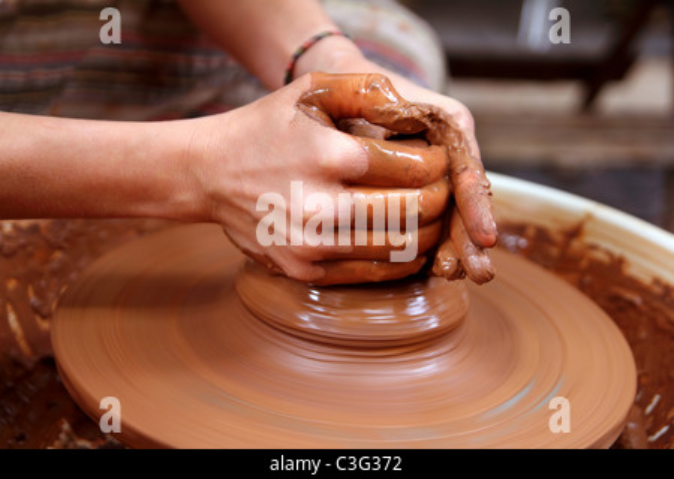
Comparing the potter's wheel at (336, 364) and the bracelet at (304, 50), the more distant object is the bracelet.
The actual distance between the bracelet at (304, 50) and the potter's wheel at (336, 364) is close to 0.255m.
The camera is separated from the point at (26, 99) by 0.826m.
